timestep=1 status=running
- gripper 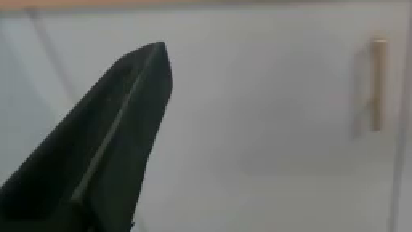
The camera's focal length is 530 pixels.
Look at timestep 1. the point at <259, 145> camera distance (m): 0.659
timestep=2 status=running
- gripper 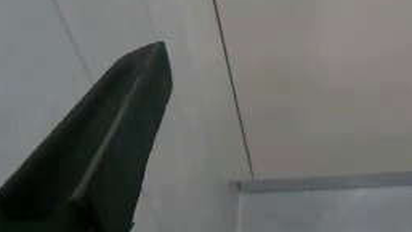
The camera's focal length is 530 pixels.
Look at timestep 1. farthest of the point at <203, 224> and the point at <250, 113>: point at <203, 224>
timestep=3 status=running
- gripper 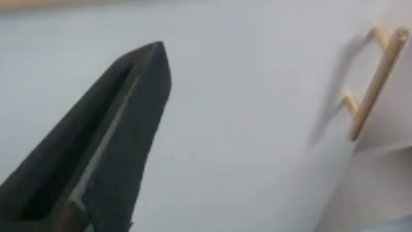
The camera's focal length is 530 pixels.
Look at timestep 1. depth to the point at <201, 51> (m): 0.551
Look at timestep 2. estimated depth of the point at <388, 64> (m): 0.534
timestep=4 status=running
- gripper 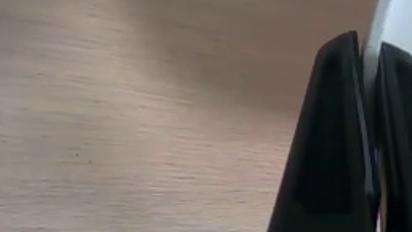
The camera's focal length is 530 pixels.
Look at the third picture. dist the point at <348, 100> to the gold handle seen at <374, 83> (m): 0.031
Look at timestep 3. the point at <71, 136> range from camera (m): 0.101
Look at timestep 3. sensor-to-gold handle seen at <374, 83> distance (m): 0.409
